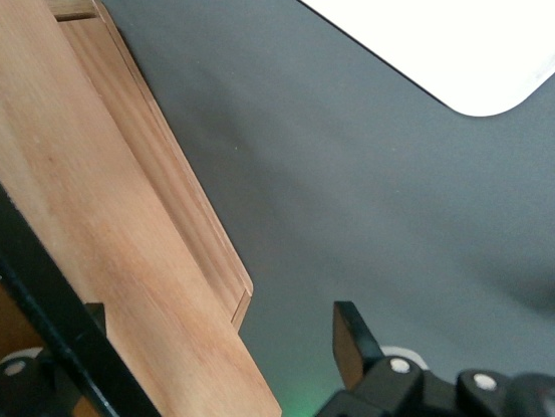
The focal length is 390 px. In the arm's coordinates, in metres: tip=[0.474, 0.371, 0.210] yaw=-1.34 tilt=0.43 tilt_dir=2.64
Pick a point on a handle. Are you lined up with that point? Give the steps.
Handle: pixel (3, 236)
Where the gripper would land: (300, 130)
Offset right in the image ≈ -0.032 m
Offset up in the image ≈ 0.063 m (as if seen from straight overhead; perspective puts the point's pixel below the landing spot)
Image right, in the arm's axes = (cos(yaw), sin(yaw)) = (cos(-1.34), sin(-1.34)) = (0.229, -0.973)
Image up, in the arm's axes = (-sin(yaw), cos(yaw)) = (0.973, 0.229)
Move = offset right · image right + offset up · image up = -0.032 · (0.229, -0.973) + 0.063 · (0.973, 0.229) = (0.054, 0.046) m
Goal = tip + move = (0.474, 0.371) + (0.054, 0.046) = (0.528, 0.417) m
Length of the move = √(0.054² + 0.046²) = 0.071 m
Lined up (within 0.02 m)? 0.071 ≥ 0.02, so no
